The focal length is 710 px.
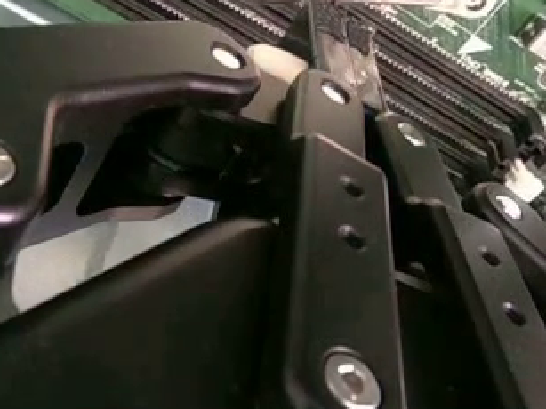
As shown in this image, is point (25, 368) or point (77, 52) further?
point (77, 52)

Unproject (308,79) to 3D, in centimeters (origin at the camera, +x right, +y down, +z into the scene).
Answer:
(0.6, -2.2, 12.5)

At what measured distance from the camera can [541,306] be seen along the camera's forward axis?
113 mm

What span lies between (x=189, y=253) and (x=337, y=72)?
2.70 inches

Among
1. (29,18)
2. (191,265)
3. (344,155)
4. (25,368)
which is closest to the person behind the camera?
(25,368)

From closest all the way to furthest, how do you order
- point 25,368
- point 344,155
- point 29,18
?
point 25,368 < point 344,155 < point 29,18

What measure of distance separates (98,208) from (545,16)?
0.13 meters

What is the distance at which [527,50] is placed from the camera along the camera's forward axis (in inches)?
7.41

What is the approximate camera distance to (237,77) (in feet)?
0.37

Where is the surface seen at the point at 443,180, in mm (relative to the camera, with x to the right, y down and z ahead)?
(30, -4, 123)

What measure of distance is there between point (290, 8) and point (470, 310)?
114mm

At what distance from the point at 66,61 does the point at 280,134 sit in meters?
0.04

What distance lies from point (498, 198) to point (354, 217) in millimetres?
46

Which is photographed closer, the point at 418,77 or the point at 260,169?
the point at 260,169

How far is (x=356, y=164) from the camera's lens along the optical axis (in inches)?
4.19

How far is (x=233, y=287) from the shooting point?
0.08 meters

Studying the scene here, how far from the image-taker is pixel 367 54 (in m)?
0.16

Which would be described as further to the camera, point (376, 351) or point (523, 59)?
point (523, 59)

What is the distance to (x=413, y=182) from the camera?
0.384 feet

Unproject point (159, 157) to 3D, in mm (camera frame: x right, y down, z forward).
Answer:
(-18, -8, 114)

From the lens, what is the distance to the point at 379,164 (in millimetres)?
124

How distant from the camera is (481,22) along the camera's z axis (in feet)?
0.60

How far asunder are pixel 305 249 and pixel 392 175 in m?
0.04
